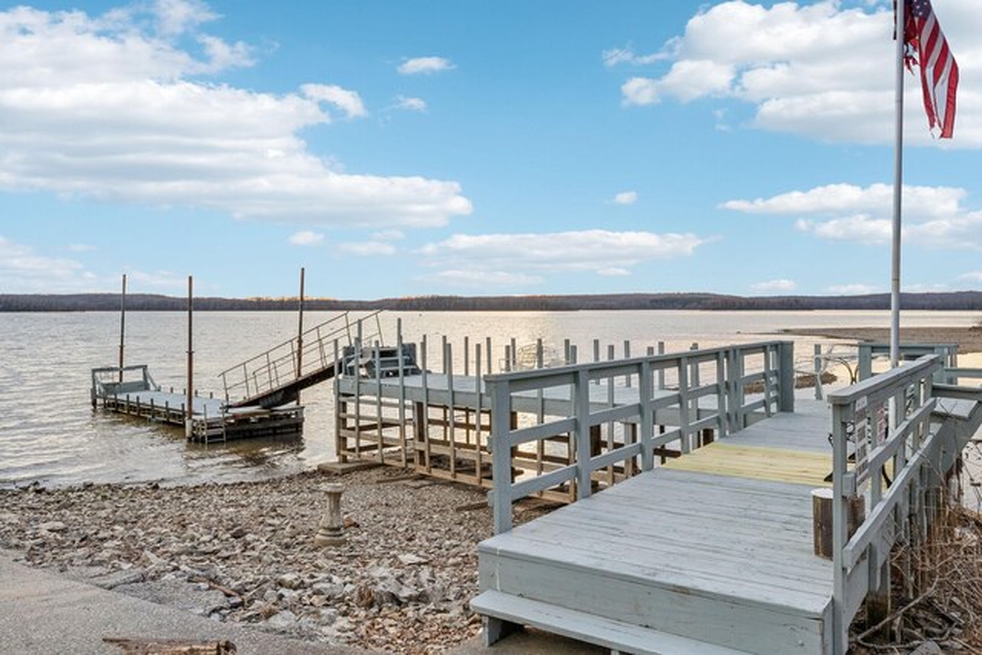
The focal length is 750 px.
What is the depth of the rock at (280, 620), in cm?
631.6
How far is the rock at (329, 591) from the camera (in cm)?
734.4
